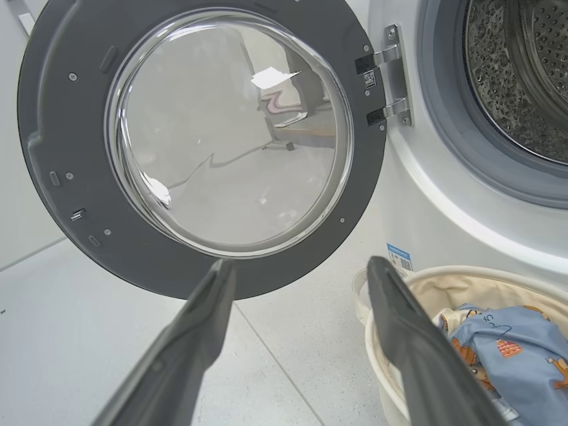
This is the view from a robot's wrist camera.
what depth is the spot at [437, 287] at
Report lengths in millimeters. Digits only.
524
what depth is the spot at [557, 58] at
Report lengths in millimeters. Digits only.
591
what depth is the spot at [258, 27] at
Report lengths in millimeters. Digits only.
394
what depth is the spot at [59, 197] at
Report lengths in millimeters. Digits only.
385
